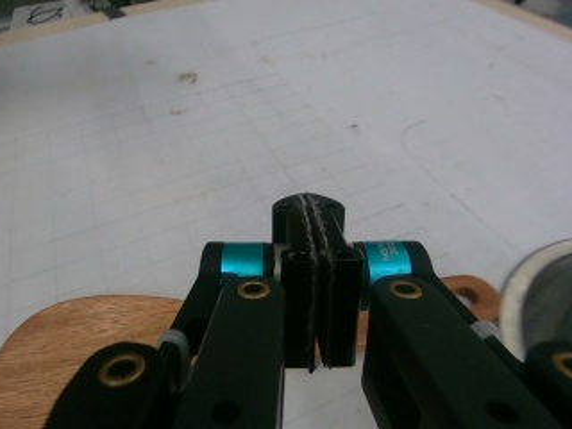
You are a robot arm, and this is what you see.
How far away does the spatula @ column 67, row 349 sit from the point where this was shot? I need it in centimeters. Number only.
16.2
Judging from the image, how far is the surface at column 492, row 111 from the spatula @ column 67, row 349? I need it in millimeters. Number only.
311
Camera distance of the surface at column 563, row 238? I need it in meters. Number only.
0.212
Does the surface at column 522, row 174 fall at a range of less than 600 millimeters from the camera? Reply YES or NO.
YES.
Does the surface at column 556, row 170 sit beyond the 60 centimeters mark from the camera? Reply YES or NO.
NO.
